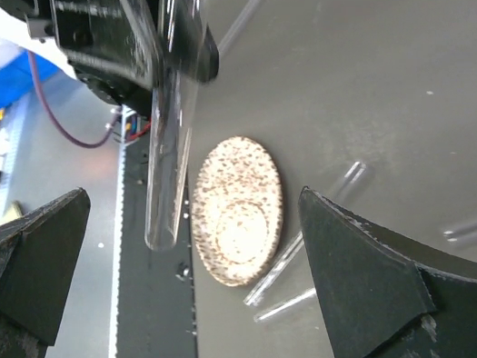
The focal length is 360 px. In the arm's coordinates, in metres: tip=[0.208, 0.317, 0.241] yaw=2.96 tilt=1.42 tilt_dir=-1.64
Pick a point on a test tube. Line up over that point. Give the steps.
Test tube: pixel (175, 107)
Spot straight below the gripper: (335, 277)
Gap right in the image ≈ 0.013 m (as if seen from straight overhead; perspective puts the point's pixel left of the landing spot)
Gap up in the image ≈ 0.022 m
Image right, in the arm's axes = (cos(yaw), sin(yaw)) = (cos(2.96), sin(2.96)) = (-0.984, 0.181)
Image up, in the arm's axes = (-sin(yaw), cos(yaw)) = (-0.181, -0.984)
Move = gap right · image right + gap up · image up = 0.013 · (-0.984, 0.181) + 0.022 · (-0.181, -0.984) = (-0.017, -0.019) m
Target = tip + move = (0.208, 0.317) + (-0.017, -0.019) = (0.191, 0.298) m
Distance to move = √((-0.017)² + (-0.019)²) = 0.025 m
Lined up before moving (within 0.02 m)? 0.025 ≥ 0.02, so no
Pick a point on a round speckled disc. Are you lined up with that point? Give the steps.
Round speckled disc: pixel (237, 209)
Spot straight below the gripper: (335, 277)
Gap right in the image ≈ -0.094 m
Gap up in the image ≈ 0.081 m
Image right, in the arm's axes = (cos(yaw), sin(yaw)) = (cos(2.96), sin(2.96)) = (-0.984, 0.181)
Image up, in the arm's axes = (-sin(yaw), cos(yaw)) = (-0.181, -0.984)
Move = gap right · image right + gap up · image up = -0.094 · (-0.984, 0.181) + 0.081 · (-0.181, -0.984) = (0.078, -0.097) m
Target = tip + move = (0.208, 0.317) + (0.078, -0.097) = (0.286, 0.220) m
Distance to move = √(0.078² + (-0.097)²) = 0.124 m
Lined up (within 0.02 m)? 0.124 ≥ 0.02, so no
